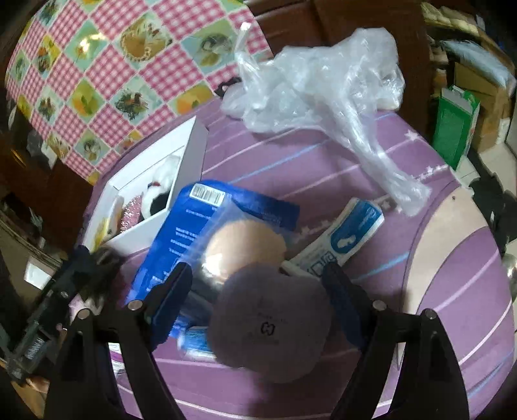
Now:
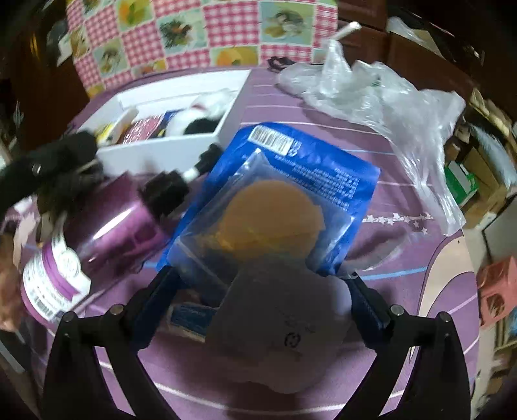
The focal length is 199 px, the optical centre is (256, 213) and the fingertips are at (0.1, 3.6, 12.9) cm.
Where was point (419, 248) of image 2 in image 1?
[398, 232]
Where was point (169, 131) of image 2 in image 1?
[143, 214]
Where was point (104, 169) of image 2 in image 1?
[118, 253]
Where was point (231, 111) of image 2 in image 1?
[178, 176]
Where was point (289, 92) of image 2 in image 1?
[236, 118]
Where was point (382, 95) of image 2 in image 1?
[294, 85]
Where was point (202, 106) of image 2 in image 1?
[156, 182]
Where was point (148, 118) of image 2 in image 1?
[134, 199]
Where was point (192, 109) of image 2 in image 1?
[150, 188]
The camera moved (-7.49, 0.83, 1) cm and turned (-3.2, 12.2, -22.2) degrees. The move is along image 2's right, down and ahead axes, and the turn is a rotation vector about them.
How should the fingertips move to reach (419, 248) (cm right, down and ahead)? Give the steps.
Match in image 1: (398, 232)
Lens distortion: too large to triangulate
Depth ≈ 11.8 cm
Right of the camera ≈ 13.2 cm
Down from the camera ≈ 2.8 cm
From the fingertips = (right, down, depth) − fingertips = (13.2, 2.8, 11.8) − (0.1, 3.6, 12.9) = (13.1, -0.8, -1.1) cm
Between the fingers? no
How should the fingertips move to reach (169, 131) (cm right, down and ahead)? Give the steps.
Match in image 1: (143, 214)
Lens distortion: too large to triangulate
Depth ≈ 15.4 cm
Right of the camera ≈ -7.7 cm
Down from the camera ≈ -7.2 cm
From the fingertips = (right, down, depth) − fingertips = (-7.7, -7.2, 15.4) − (0.1, 3.6, 12.9) = (-7.8, -10.8, 2.5) cm
Between the fingers? no
